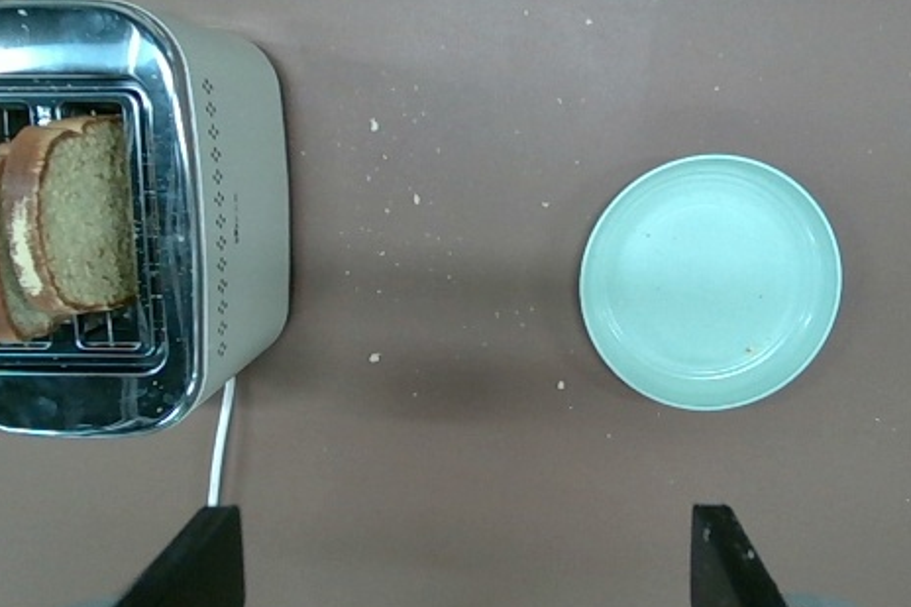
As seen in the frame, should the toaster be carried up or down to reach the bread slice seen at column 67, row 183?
down

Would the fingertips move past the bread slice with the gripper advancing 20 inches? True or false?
true

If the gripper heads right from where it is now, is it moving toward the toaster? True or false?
false

